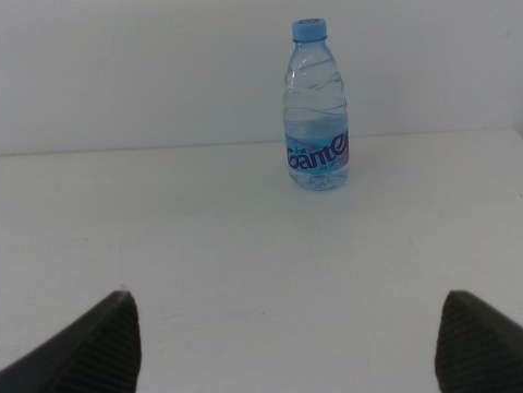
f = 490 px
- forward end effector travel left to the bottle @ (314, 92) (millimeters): 371
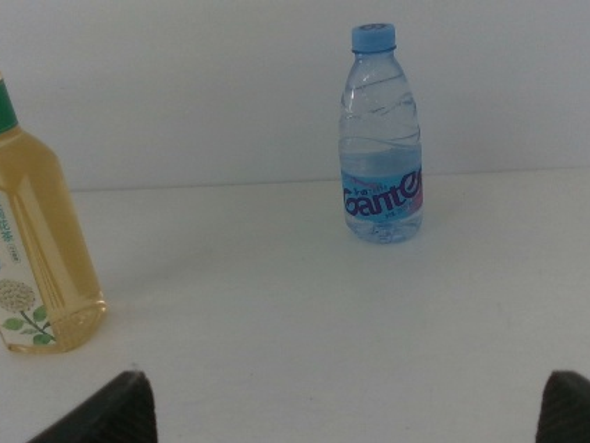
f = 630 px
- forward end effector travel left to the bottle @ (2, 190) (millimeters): 249
